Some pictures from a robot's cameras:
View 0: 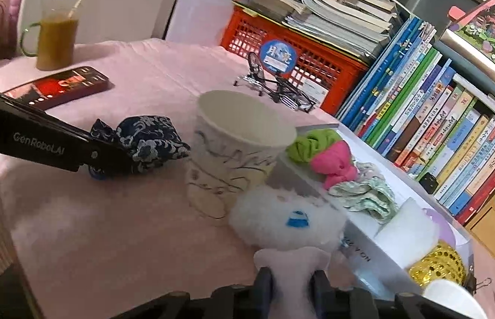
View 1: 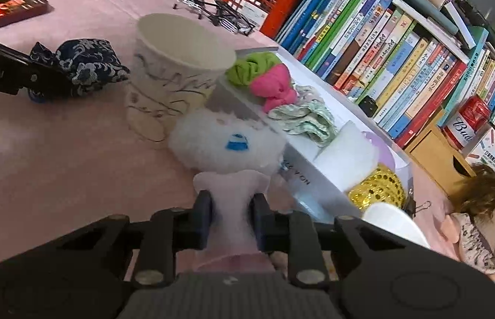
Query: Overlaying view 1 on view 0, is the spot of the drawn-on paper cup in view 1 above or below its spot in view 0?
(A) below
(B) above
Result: B
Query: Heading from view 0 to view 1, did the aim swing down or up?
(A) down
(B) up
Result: A
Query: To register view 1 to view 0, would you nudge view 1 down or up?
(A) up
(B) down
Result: B
